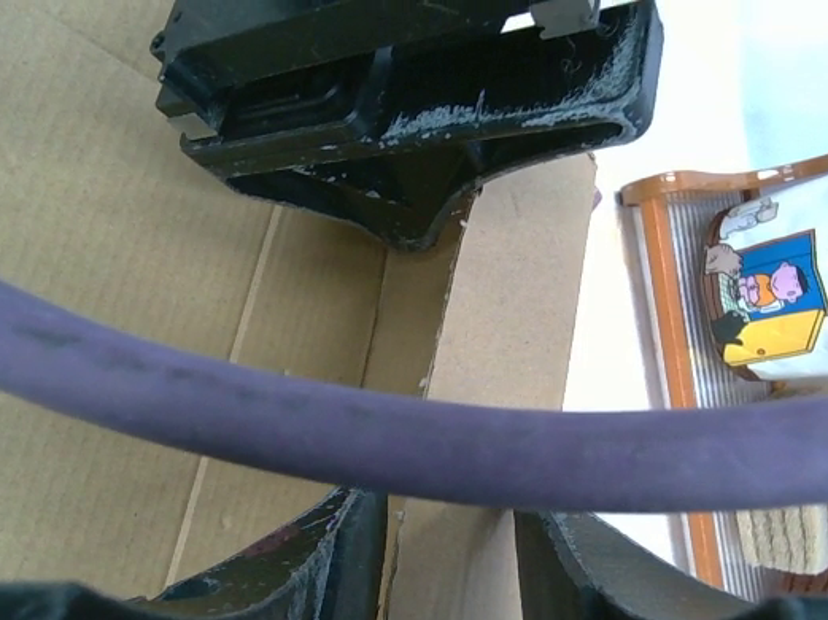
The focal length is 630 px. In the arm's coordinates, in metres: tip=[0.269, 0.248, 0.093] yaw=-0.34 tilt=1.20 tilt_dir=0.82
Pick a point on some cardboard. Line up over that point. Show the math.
Cardboard: pixel (83, 205)
Going straight down, the gripper lands at: (275, 472)
Error right in the image ≈ -0.064 m
Error up in the image ≈ 0.071 m
Image right, in the arm's axes = (cos(yaw), sin(yaw)) = (cos(-0.34), sin(-0.34)) = (0.943, -0.333)
Image up, in the arm's axes = (-sin(yaw), cos(yaw)) = (0.333, 0.943)
Move = error right × image right + error up × image up = -0.064 × (0.943, -0.333) + 0.071 × (0.333, 0.943) = (-0.037, 0.088) m
Target = tip + move = (0.269, 0.248) + (-0.037, 0.088) = (0.232, 0.336) m
Length of the move = √((-0.037)² + 0.088²) = 0.095 m
Already lined up (within 0.02 m)? 0.095 ≥ 0.02, so no
